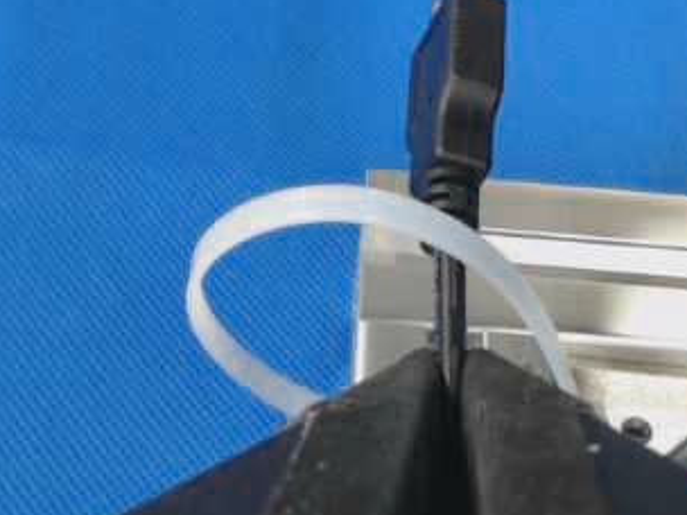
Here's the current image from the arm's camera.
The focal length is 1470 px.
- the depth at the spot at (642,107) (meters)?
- about 0.276 m
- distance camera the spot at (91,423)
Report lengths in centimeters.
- about 22.9 cm
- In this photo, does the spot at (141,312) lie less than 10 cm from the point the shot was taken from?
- no
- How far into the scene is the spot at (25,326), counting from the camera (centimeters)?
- about 23.9 cm
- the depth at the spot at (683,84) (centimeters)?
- about 28.1 cm
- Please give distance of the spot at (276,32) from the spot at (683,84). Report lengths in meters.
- about 0.078 m
